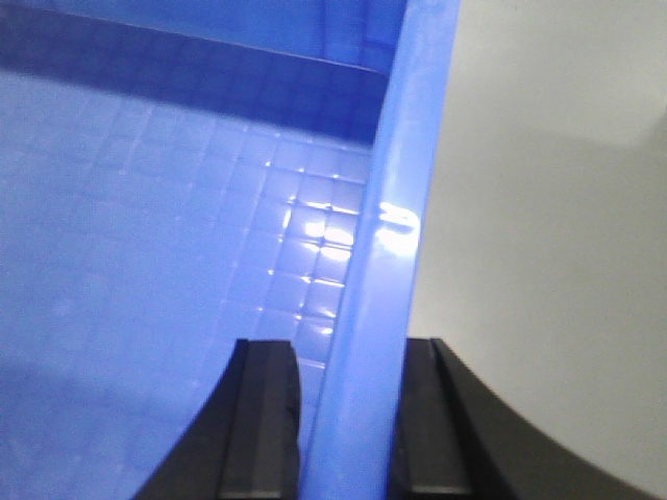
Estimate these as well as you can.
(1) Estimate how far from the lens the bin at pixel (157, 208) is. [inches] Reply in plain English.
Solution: The range from the camera to the bin at pixel (157, 208) is 11.3 inches.
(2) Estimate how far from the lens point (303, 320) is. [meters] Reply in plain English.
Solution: The range from the camera to point (303, 320) is 0.267 meters.
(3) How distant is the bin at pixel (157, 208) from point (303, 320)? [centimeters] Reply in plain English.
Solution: The straight-line distance between point (303, 320) and the bin at pixel (157, 208) is 10.3 centimeters.
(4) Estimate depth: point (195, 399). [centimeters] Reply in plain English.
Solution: The distance between the lens and point (195, 399) is 25.0 centimeters.
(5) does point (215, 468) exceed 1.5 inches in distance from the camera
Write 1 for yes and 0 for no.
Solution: 1
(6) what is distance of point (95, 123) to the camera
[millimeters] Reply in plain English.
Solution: Point (95, 123) is at a depth of 312 millimeters.
